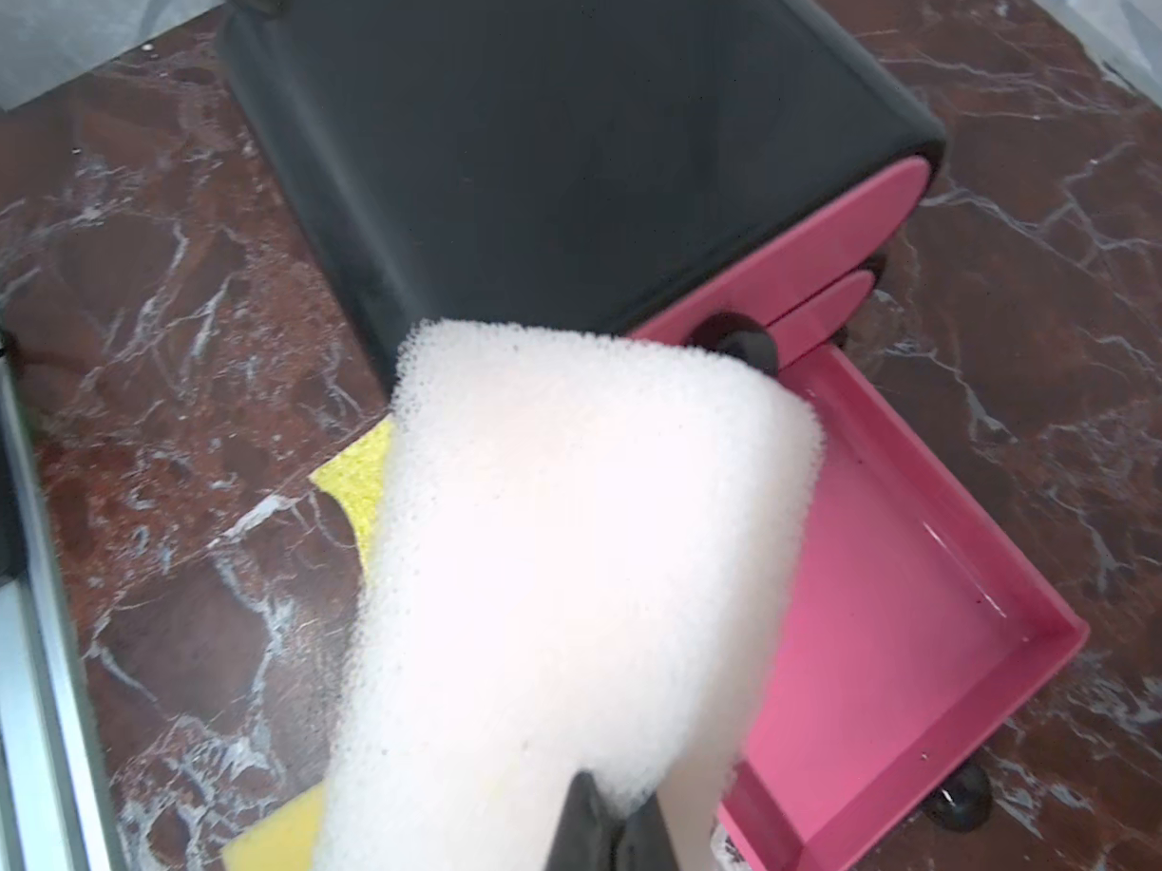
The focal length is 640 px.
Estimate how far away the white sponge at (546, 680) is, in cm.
10.2
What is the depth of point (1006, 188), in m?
0.39
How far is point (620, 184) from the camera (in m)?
0.19
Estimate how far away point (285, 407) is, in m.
0.39
